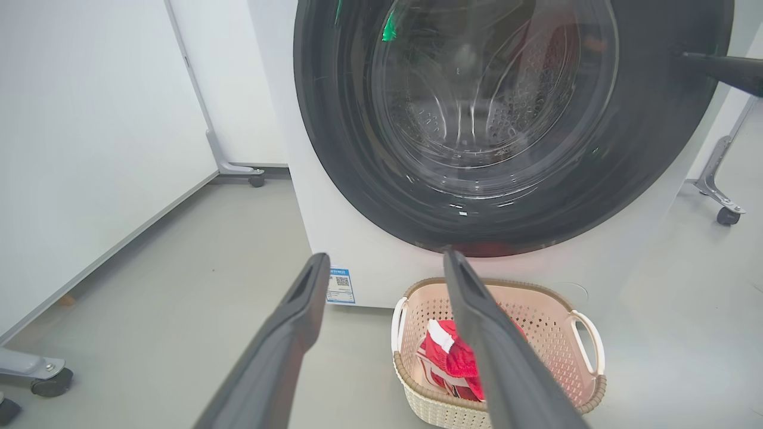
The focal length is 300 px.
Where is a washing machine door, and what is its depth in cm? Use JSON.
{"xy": [334, 131], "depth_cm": 37.6}
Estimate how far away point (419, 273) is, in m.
0.519
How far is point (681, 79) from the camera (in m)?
0.274
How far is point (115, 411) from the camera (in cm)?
45.6
